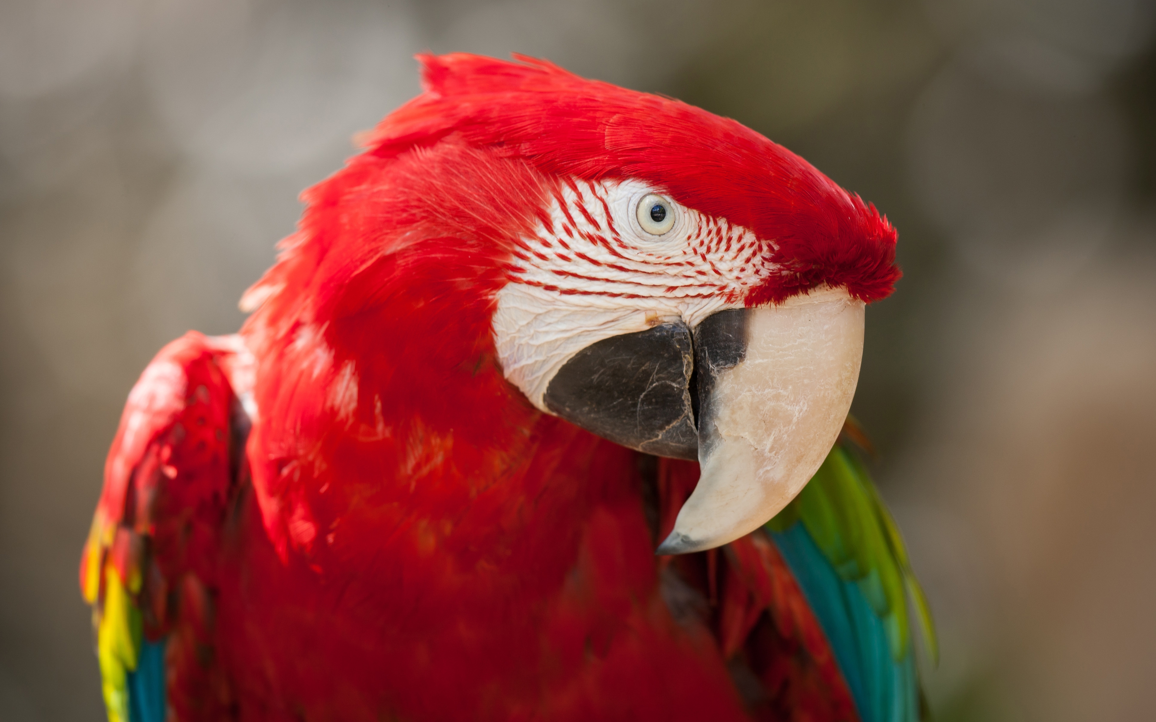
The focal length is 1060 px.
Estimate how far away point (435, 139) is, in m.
0.291
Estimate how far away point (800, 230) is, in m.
0.262
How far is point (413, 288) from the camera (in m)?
0.284
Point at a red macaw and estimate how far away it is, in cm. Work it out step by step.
Location: (520, 441)
Edge pixels: (81, 569), (861, 343)
Size in the image = √((861 − 81)² + (569 − 343)²) = 812 px
Physical size ≈ 24.0 cm
Depth = focal length × physical size / size in the image = 1060 × 24.0 / 812 = 31.3 cm
